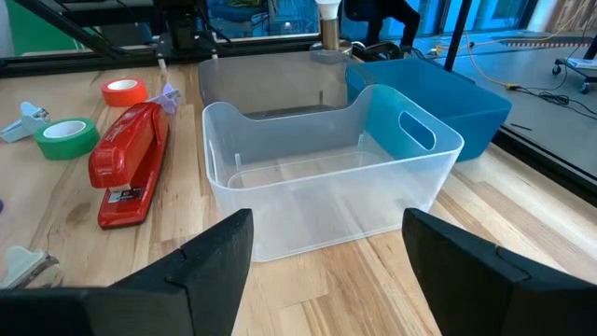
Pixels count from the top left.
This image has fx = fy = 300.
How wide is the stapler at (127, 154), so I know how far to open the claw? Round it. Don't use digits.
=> Seven centimetres.
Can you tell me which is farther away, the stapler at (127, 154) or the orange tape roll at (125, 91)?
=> The orange tape roll.
